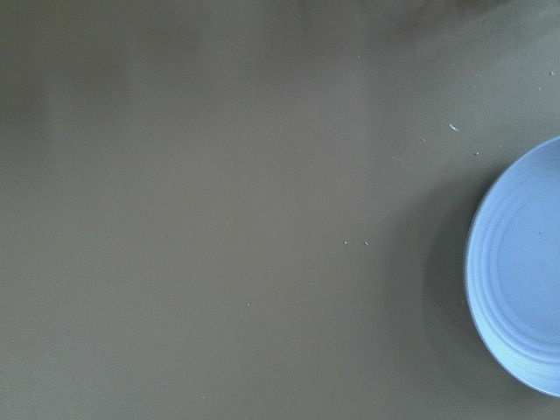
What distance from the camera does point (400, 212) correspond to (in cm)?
34.5

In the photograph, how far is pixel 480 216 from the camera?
33.5cm

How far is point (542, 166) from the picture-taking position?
0.344 m

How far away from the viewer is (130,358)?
0.325 metres

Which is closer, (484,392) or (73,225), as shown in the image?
(73,225)

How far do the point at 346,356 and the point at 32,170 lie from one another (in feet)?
0.960

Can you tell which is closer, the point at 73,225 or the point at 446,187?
the point at 73,225

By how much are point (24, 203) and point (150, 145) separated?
4.15 inches

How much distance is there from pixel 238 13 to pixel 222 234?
0.582 feet

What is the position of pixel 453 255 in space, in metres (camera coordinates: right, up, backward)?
(0.150, -0.038, -0.352)

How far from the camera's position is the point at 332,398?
34.4cm

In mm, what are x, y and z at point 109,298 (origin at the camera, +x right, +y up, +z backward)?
(-135, -68, -322)

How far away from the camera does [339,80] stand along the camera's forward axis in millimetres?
335

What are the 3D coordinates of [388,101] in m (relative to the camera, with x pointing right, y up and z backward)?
(0.090, 0.092, -0.340)

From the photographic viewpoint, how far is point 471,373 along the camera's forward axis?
357 millimetres

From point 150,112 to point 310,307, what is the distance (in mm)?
204

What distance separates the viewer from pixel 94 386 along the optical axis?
0.323m

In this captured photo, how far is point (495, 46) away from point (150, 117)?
11.67 inches

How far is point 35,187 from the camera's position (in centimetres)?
31.3

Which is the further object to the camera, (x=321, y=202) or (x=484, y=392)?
(x=484, y=392)

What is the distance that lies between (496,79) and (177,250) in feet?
1.005
